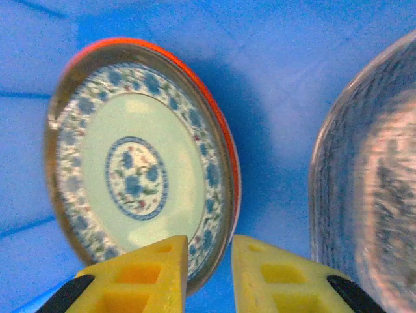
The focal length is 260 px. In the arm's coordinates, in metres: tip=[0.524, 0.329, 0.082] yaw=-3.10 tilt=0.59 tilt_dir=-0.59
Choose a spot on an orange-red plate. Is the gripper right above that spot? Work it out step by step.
Orange-red plate: pixel (225, 133)
Spot straight below the gripper: (241, 220)
Offset right in the picture ≈ -0.006 m
Offset up in the picture ≈ 0.041 m
Picture right, in the arm's axes = (cos(yaw), sin(yaw)) = (cos(-3.10), sin(-3.10)) = (-0.999, -0.042)
Picture up, in the arm's axes = (-sin(yaw), cos(yaw)) = (0.042, -0.999)
Move = offset right × picture right + offset up × picture up = -0.006 × (-0.999, -0.042) + 0.041 × (0.042, -0.999) = (0.008, -0.041) m
Goal = tip + move = (0.524, 0.329) + (0.008, -0.041) = (0.532, 0.288) m
Distance to move = √(0.008² + (-0.041)²) = 0.042 m
Lined up (within 0.02 m)? 0.042 ≥ 0.02, so no
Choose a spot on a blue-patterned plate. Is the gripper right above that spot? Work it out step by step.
Blue-patterned plate: pixel (139, 169)
Spot straight below the gripper: (241, 220)
Offset right in the picture ≈ -0.069 m
Offset up in the picture ≈ 0.017 m
Picture right, in the arm's axes = (cos(yaw), sin(yaw)) = (cos(-3.10), sin(-3.10)) = (-0.999, -0.042)
Picture up, in the arm's axes = (-sin(yaw), cos(yaw)) = (0.042, -0.999)
Move = offset right × picture right + offset up × picture up = -0.069 × (-0.999, -0.042) + 0.017 × (0.042, -0.999) = (0.070, -0.014) m
Goal = tip + move = (0.524, 0.329) + (0.070, -0.014) = (0.594, 0.315) m
Distance to move = √(0.070² + (-0.014)²) = 0.071 m
Lined up (within 0.02 m)? 0.071 ≥ 0.02, so no
